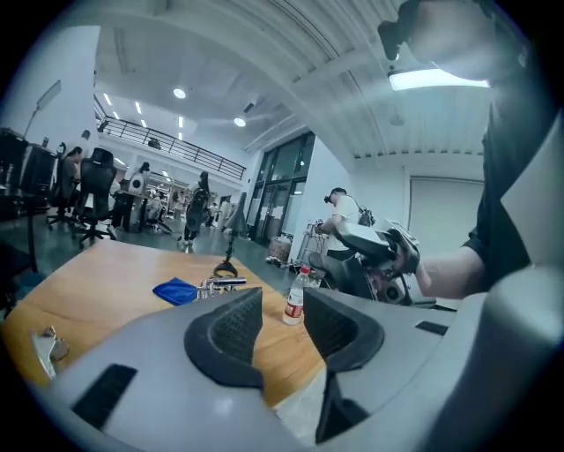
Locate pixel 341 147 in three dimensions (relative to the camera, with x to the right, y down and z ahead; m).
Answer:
(1.055, -1.365, 2.080)

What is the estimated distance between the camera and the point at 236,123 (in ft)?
14.222

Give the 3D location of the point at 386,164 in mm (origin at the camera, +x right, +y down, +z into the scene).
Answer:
(2011, -1153, 2067)

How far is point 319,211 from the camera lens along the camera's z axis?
3.034 m

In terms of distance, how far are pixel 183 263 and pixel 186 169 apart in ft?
17.793

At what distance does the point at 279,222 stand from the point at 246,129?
412.3 cm

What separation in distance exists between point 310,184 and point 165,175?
5.477m

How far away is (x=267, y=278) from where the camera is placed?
2.225 metres

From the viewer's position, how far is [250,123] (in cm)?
434.7

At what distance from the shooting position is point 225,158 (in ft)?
17.342

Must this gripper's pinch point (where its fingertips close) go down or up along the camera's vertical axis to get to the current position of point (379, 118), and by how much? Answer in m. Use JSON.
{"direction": "up", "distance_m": 1.542}

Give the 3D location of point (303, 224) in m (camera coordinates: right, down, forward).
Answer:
(0.525, 0.011, 3.269)

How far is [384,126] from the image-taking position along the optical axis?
1427 mm

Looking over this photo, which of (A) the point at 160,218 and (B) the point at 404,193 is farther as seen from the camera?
(A) the point at 160,218

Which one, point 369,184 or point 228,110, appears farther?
point 228,110

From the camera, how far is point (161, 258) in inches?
23.73

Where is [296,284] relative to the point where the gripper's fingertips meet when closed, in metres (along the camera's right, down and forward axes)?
(0.044, 0.168, 0.351)

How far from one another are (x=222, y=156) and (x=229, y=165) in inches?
19.63

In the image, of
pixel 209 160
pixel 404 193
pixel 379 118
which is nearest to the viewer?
pixel 379 118

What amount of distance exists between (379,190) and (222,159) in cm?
584.7

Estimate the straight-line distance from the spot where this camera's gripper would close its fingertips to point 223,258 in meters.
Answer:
1.007

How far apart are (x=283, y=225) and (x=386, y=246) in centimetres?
404.1

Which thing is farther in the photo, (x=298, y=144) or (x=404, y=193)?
(x=298, y=144)

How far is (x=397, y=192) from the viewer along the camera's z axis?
1.901 metres

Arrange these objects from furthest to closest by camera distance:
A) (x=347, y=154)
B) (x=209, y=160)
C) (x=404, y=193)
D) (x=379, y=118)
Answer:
(x=209, y=160)
(x=347, y=154)
(x=404, y=193)
(x=379, y=118)

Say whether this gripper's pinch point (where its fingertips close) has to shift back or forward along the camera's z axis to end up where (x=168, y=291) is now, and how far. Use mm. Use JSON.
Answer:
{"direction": "forward", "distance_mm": 253}

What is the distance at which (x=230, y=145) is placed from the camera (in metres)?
5.290
